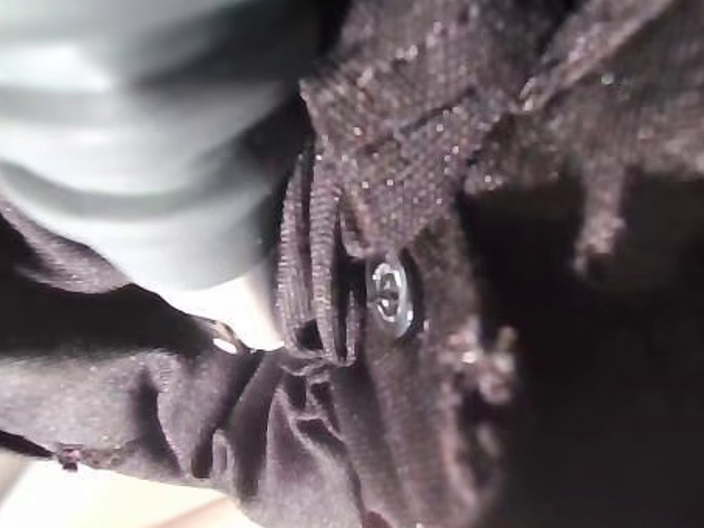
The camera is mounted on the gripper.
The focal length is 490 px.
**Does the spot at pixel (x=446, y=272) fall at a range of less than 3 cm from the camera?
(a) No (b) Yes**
(a)

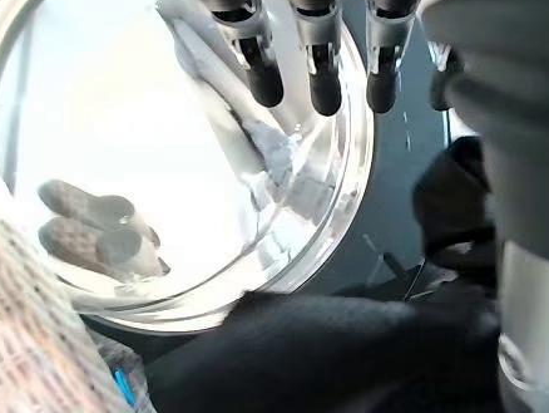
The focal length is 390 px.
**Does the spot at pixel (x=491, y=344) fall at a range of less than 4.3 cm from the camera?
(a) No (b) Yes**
(a)

